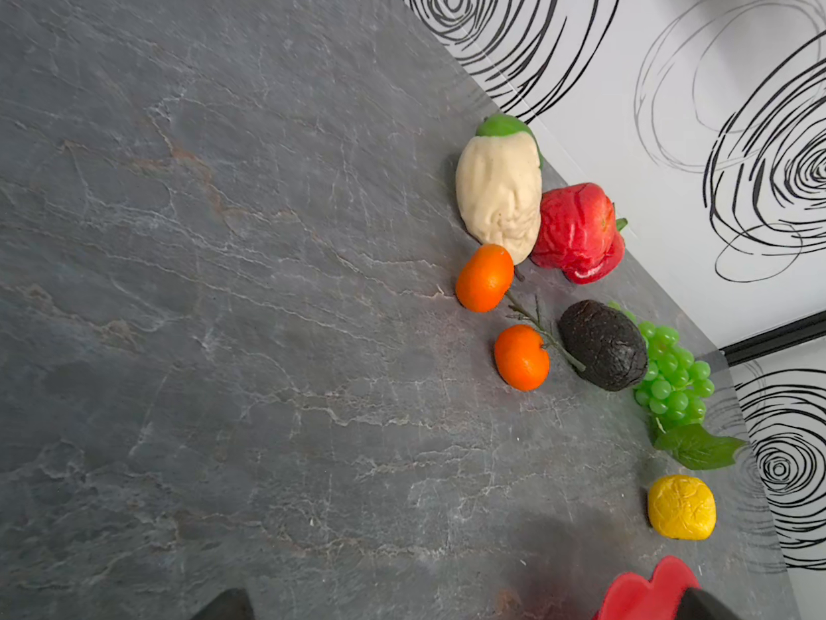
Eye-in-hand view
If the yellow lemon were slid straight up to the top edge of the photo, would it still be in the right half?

Yes

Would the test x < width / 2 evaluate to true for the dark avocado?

No

